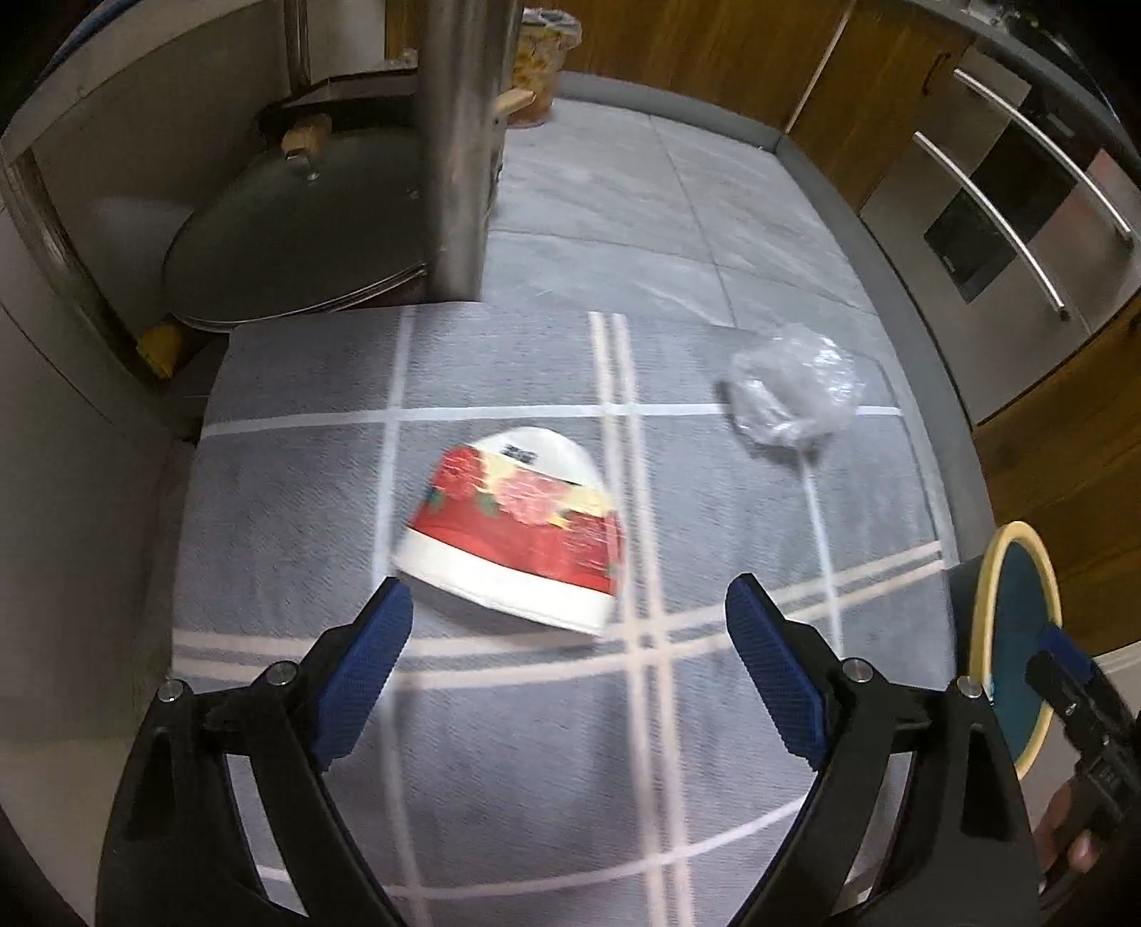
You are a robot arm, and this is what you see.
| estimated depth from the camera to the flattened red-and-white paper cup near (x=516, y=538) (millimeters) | 175 |
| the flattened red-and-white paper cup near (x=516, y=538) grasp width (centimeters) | 9 |
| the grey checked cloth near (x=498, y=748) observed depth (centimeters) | 16 |
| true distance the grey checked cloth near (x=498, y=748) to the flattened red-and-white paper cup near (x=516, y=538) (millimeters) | 96 |
